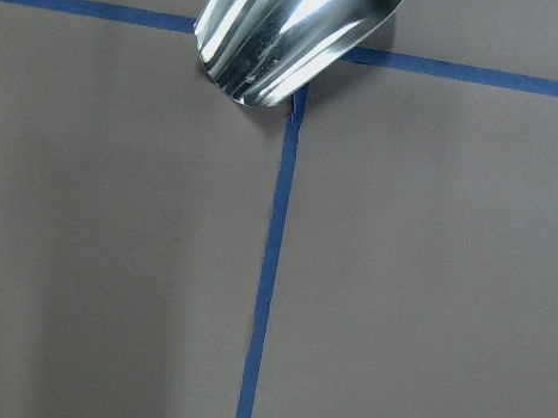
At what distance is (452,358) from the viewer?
1.200 feet

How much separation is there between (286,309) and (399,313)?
2.93 inches

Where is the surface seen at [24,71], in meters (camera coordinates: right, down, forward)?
(-0.163, -0.089, 0.352)

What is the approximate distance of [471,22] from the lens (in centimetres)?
35.9

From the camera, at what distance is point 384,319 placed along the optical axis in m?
0.364

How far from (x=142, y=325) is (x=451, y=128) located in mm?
238

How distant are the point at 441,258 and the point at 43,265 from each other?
0.260 meters

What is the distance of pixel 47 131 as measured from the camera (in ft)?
1.159

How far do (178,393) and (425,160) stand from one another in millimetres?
222

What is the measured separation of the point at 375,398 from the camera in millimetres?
365

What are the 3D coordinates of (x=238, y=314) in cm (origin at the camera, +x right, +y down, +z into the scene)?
(-2.7, 6.9, 36.1)

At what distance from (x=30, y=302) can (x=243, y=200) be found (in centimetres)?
15.5

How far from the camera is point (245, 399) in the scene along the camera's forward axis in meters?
0.363

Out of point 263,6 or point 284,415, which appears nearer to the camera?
point 263,6

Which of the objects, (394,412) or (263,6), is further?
(394,412)

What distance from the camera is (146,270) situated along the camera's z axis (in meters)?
0.358

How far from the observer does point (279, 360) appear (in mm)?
363

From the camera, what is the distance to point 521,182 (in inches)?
14.30

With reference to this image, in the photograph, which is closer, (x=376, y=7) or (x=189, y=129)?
(x=376, y=7)

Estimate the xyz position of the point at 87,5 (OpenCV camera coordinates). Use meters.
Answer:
(-0.122, -0.130, 0.352)

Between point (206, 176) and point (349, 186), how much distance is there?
0.306 ft
